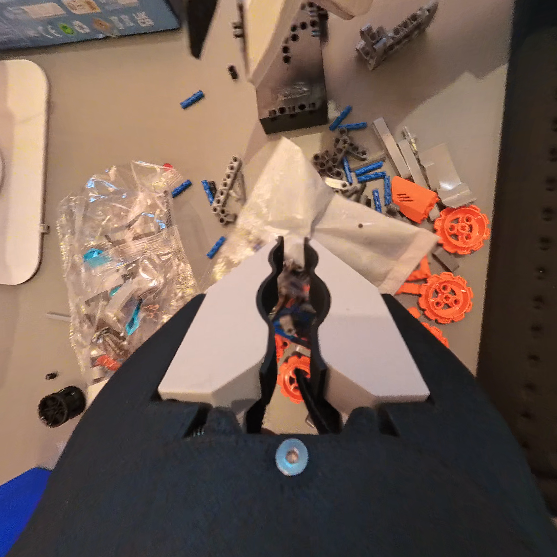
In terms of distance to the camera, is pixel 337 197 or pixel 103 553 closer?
pixel 103 553

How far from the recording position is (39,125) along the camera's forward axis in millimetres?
278

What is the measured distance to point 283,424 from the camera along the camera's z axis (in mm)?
244

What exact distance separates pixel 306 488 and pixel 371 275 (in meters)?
0.12

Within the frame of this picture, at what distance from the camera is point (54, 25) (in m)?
0.25

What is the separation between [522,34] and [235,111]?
0.24 metres

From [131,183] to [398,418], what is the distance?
0.943 ft

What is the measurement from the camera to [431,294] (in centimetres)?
21.5

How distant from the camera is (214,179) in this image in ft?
0.82

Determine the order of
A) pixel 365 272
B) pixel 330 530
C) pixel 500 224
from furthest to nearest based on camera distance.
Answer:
pixel 500 224 > pixel 365 272 > pixel 330 530

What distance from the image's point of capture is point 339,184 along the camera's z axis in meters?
0.22

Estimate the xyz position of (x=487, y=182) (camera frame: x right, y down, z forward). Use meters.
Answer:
(0.172, -0.079, 0.206)

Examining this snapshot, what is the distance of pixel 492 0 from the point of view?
0.658ft

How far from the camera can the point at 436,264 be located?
0.21 meters

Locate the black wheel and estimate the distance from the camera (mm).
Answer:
[61,405], 267 mm

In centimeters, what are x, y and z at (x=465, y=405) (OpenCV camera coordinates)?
(4.3, 2.9, 6.0)

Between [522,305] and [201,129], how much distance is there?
30.4cm

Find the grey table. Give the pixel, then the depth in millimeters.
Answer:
(130,113), 264 millimeters

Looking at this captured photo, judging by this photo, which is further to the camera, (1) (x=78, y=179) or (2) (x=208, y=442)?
(1) (x=78, y=179)

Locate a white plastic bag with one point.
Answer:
[351,227]
